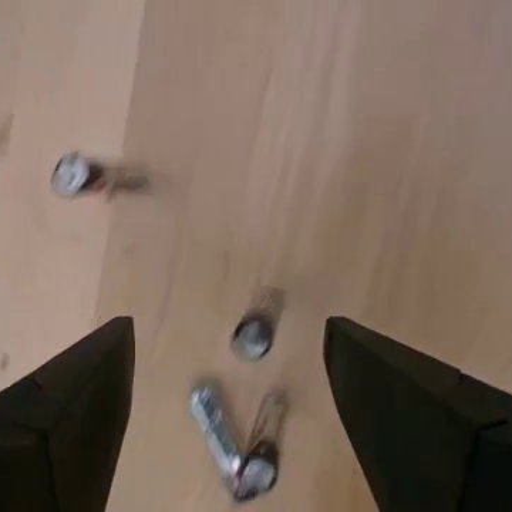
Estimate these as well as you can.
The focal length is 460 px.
Question: How far does the hand need to go straight ahead to be even with the black-and-copper battery @ (x=256, y=327)?
1) 2.1 cm
2) 4.3 cm
Answer: 2

Question: Is the black-and-copper battery @ (x=256, y=327) right of the gripper or left of it?
1) right
2) left
Answer: 1

